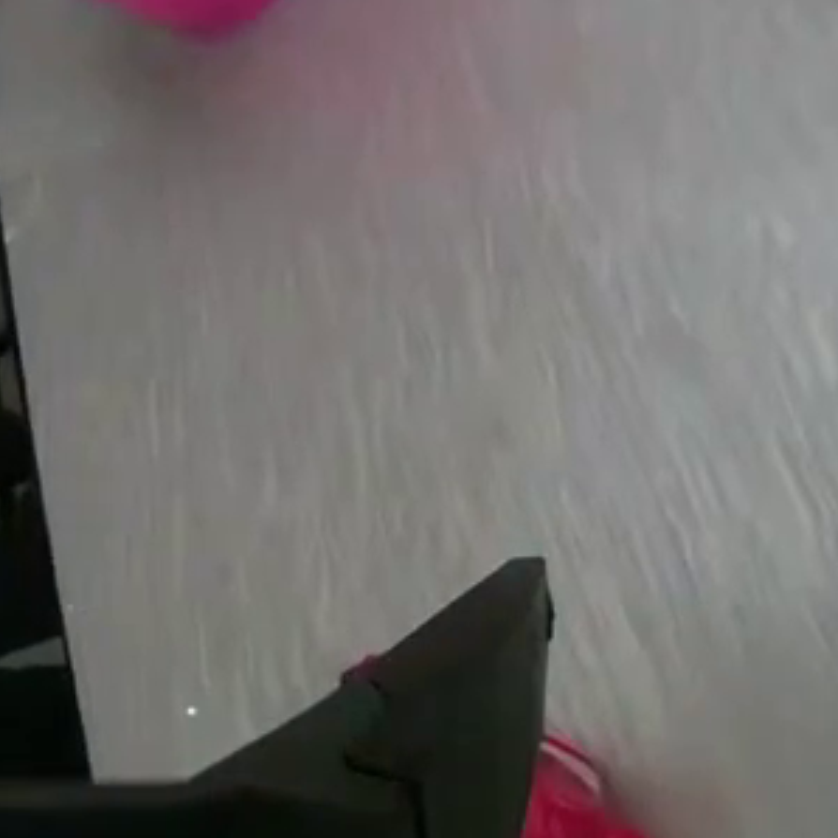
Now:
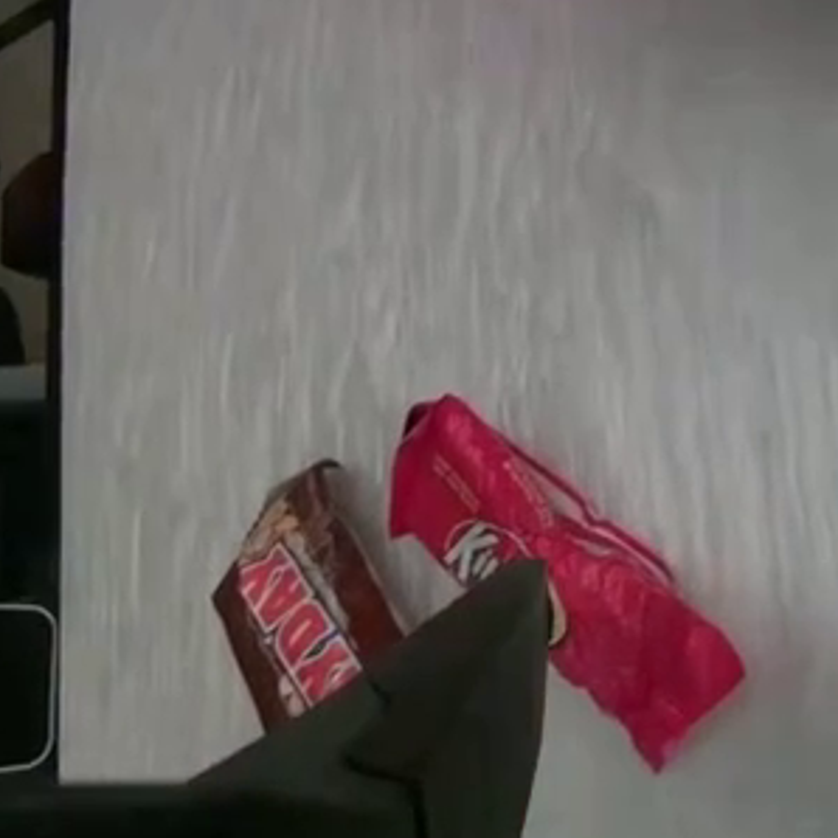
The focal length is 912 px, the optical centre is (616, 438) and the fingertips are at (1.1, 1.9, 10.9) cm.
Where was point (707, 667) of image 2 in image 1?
out of view
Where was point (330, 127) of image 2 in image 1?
[237, 420]
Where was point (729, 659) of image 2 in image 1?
out of view
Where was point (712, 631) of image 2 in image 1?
[627, 833]
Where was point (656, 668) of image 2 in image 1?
out of view
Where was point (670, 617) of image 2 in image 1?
[589, 827]
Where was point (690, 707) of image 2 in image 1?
out of view
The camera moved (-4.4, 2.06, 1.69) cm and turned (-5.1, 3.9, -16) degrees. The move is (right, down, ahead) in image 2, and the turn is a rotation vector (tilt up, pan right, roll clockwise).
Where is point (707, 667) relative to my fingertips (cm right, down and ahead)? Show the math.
Same point in image 1: out of view, so can't triangulate
Estimated depth ≈ 15.5 cm
Right of the camera = (x - centre x) * depth / focal length = (707 - 616) * 15.5 / 912 = 1.5 cm
Down from the camera = (y - centre y) * depth / focal length = (667 - 438) * 15.5 / 912 = 3.9 cm
Offset = (right, down, depth) - fingertips = (1.5, 3.9, 15.5) - (1.1, 1.9, 10.9) = (0.4, 2.0, 4.6) cm
Between the fingers? no
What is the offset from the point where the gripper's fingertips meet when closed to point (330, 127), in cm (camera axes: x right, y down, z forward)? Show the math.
Same point in image 1: (237, 420)
Lens distortion: small
Without the rotation = (237, 420) rotated by (5.1, -3.9, 16) degrees = (190, 220)
Disparity in x = 190 - 330 = -140 px
Pixels from centre = 190 - 616 = -426 px
Depth = (focal length * move right - pixels from centre * move ahead) / disparity = (912 * (-4.4) - (-426) * 1.69) / (-140) = (-4012.8 - (-719.94)) / (-140) = -3292.86 / (-140) = 23.5 cm
Right of the camera = (x - centre x) * depth / focal length = (330 - 616) * 23.5 / 912 = -7.4 cm
Down from the camera = (y - centre y) * depth / focal length = (127 - 438) * 23.5 / 912 = -8.0 cm
Offset = (right, down, depth) - fingertips = (-7.4, -8.0, 23.5) - (1.1, 1.9, 10.9) = (-8.5, -9.9, 12.6) cm
Between the fingers? no
